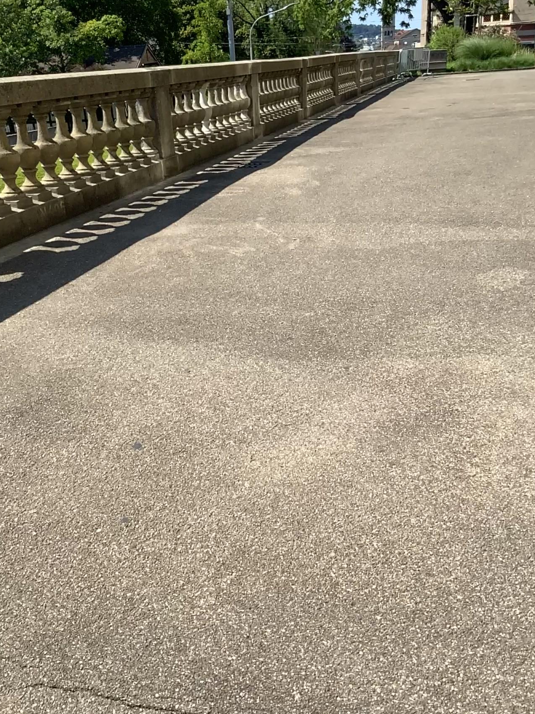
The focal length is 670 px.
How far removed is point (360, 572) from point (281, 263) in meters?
2.53

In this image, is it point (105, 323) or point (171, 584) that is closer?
point (171, 584)

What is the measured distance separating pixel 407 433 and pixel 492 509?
1.43ft

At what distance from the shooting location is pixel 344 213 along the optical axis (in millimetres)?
4909

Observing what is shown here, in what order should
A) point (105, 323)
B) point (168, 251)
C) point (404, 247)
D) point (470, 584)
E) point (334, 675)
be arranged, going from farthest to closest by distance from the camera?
point (168, 251)
point (404, 247)
point (105, 323)
point (470, 584)
point (334, 675)

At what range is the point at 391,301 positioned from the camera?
332 centimetres

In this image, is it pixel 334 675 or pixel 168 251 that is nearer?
pixel 334 675

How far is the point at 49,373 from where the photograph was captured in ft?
9.12

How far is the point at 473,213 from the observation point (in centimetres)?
468

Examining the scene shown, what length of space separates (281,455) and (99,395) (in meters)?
0.83

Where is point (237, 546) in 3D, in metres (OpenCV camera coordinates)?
(-0.08, 0.49, 1.76)

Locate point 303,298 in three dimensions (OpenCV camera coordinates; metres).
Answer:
(0.19, -0.30, 3.42)

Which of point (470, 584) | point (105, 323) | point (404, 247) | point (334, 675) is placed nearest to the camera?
point (334, 675)

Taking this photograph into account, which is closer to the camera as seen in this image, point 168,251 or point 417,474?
point 417,474

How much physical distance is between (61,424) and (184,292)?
4.54 feet

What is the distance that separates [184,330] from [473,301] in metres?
1.41

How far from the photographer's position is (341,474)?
2029 millimetres

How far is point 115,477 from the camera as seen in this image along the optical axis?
6.80 ft

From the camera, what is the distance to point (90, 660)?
1.44 meters

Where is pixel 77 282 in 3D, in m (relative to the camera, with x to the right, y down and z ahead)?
(-1.11, -0.43, 3.91)

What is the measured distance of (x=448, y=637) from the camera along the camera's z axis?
1.46 meters

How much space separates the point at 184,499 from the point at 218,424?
0.43 meters

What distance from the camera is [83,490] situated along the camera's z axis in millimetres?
2017
